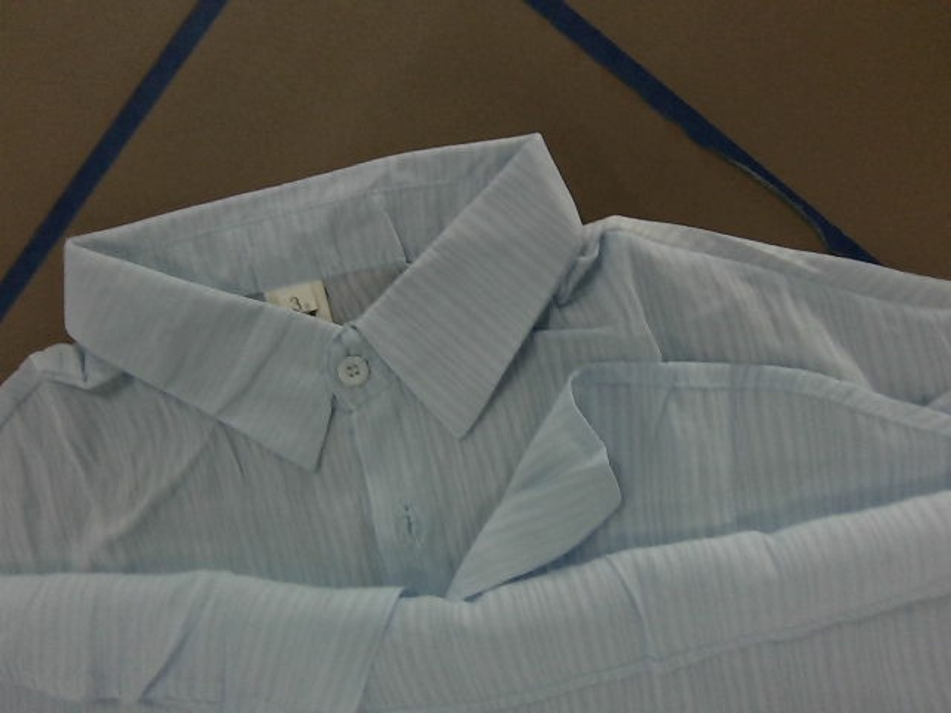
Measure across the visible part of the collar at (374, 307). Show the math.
Real size ≈ 19.5 cm
Edge pixels: (114, 366), (570, 264)
Size in the image = √((570 - 114)² + (366 - 264)²) = 467 px
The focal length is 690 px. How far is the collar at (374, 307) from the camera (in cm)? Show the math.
Distance = focal length × real size / size in the image = 690 × 19.5 / 467 = 28.8 cm
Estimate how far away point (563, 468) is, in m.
0.282
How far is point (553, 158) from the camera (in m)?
0.279
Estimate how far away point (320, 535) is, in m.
0.290
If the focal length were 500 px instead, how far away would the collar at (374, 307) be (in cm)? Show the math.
Distance = focal length × real size / size in the image = 500 × 19.5 / 467 = 20.9 cm
